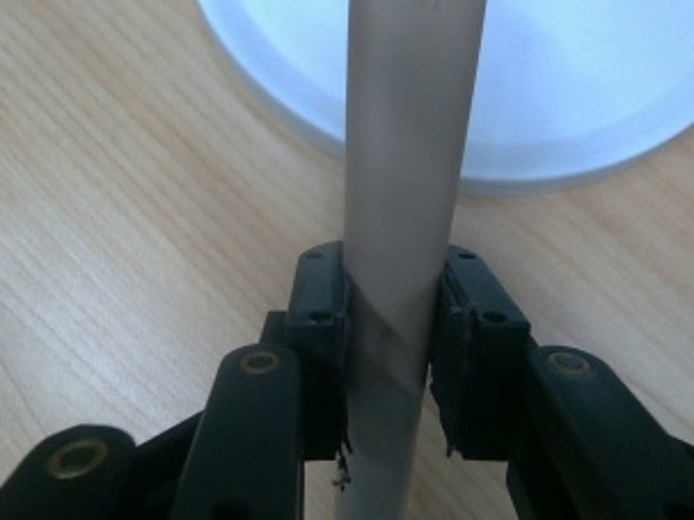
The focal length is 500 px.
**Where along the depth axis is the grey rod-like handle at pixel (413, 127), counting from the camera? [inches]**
2.8

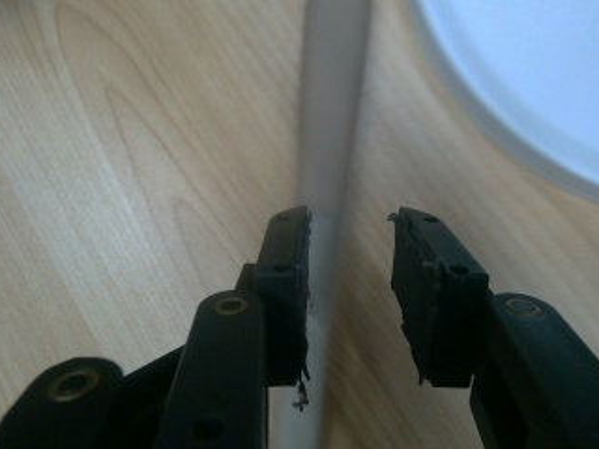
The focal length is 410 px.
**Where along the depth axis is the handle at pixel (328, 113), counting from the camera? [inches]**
5.9

